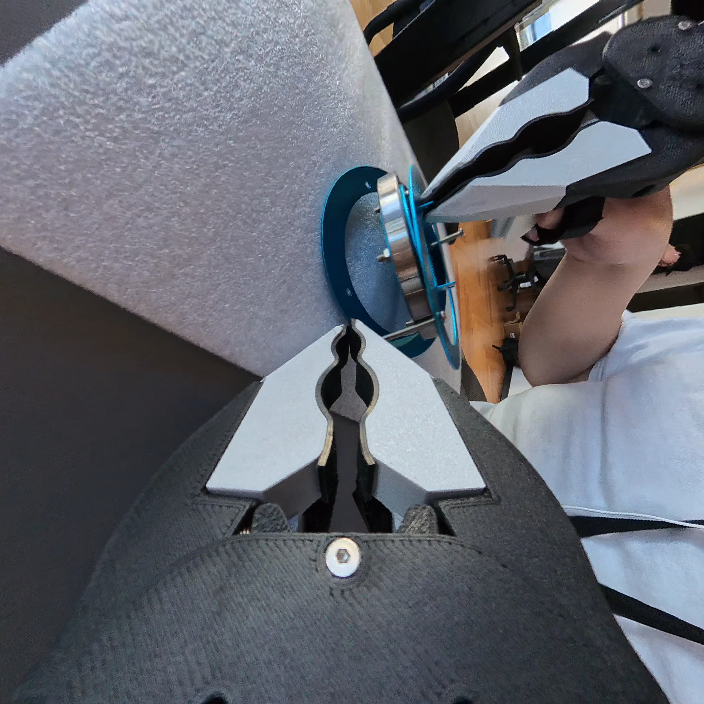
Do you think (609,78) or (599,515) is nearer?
(609,78)

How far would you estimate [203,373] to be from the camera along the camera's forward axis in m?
0.104

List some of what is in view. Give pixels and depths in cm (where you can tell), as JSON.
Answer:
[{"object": "grey foam sheet", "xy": [171, 171], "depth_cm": 10.2}, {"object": "white shirt", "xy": [609, 476], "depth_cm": 23.9}, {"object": "wooden floor", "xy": [476, 304], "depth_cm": 266.5}, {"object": "silver ring", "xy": [396, 236]}, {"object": "flat blue base ring", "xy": [335, 236]}]

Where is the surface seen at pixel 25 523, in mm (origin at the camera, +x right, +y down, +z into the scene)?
(-77, 40, 69)

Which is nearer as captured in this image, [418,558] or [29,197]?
[418,558]

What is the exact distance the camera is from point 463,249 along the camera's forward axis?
99.69 inches

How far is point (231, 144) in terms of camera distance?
12.1 centimetres

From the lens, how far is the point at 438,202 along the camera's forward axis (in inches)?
6.05

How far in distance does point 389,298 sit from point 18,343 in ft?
0.548

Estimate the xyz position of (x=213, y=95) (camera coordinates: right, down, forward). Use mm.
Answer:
(-55, -102, 117)

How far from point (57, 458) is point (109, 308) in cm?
4.1

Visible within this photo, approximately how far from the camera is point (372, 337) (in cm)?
11.8

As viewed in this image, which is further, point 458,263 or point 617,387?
point 458,263

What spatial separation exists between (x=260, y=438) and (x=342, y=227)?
0.403ft

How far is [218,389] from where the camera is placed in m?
0.107

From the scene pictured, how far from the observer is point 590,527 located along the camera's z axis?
22.4 centimetres

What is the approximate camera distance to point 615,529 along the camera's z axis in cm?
21.6

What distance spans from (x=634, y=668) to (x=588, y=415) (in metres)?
0.304
